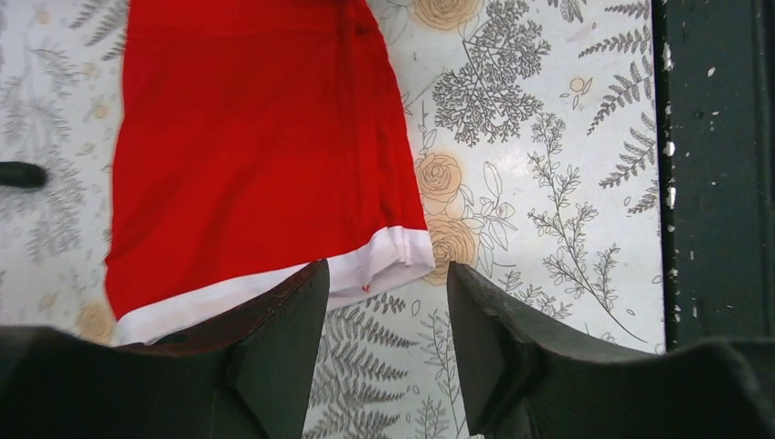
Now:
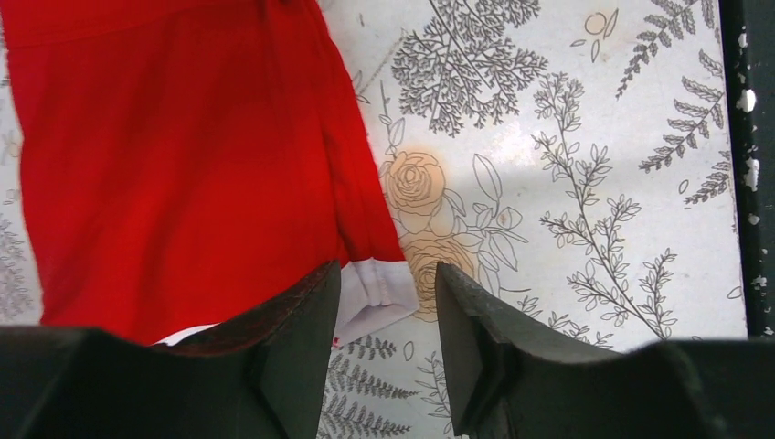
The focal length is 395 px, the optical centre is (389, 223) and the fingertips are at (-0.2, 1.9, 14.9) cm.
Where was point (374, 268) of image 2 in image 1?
[403, 234]
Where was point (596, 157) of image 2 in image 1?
[570, 174]
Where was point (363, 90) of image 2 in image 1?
[408, 105]
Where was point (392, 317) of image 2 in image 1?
[409, 277]
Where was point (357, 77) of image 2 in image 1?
[405, 95]
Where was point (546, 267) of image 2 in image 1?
[529, 249]
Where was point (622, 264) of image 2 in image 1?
[583, 252]
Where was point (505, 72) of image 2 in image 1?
[513, 107]
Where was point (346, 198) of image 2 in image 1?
[389, 181]
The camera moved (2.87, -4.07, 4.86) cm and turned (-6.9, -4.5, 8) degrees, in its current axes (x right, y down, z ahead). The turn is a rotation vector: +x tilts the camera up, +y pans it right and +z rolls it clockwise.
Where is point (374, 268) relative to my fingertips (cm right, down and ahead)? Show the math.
In image 1: (403, 234)
Lens distortion: small
Corrected for the turn = (403, 234) rotated by (6.9, 4.5, -8) degrees = (432, 182)
Shift in y = 182 - 268 = -86 px
Pixels from centre = 182 - 223 = -41 px
Depth = (focal length × move down - pixels from centre × move ahead) / shift = (395 × (-4.07) - (-41) × 4.86) / (-86) = (-1607.65 - (-199.26)) / (-86) = -1408.39 / (-86) = 16.4 cm
Right of the camera = (x - centre x) × depth / focal length = (374 - 389) × 16.4 / 395 = -0.6 cm
Down from the camera = (y - centre y) × depth / focal length = (268 - 223) × 16.4 / 395 = 1.9 cm
From the fingertips = (right, down, depth) - fingertips = (-0.6, 1.9, 16.4) - (-0.2, 1.9, 14.9) = (-0.4, 0.0, 1.5) cm
Would closing now pinch that exact spot? maybe
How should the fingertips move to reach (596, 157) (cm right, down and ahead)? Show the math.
In image 1: (570, 174)
Lens distortion: small
Corrected for the turn = (570, 174) rotated by (6.9, 4.5, -8) degrees = (602, 93)
Shift in y = 93 - 157 = -64 px
Pixels from centre = 93 - 223 = -130 px
Depth = (focal length × move down - pixels from centre × move ahead) / shift = (395 × (-4.07) - (-130) × 4.86) / (-64) = (-1607.65 - (-631.8)) / (-64) = -975.85 / (-64) = 15.2 cm
Right of the camera = (x - centre x) × depth / focal length = (596 - 389) × 15.2 / 395 = 8.0 cm
Down from the camera = (y - centre y) × depth / focal length = (157 - 223) × 15.2 / 395 = -2.5 cm
From the fingertips = (right, down, depth) - fingertips = (8.0, -2.5, 15.2) - (-0.2, 1.9, 14.9) = (8.2, -4.4, 0.3) cm
Would closing now pinch that exact spot? no
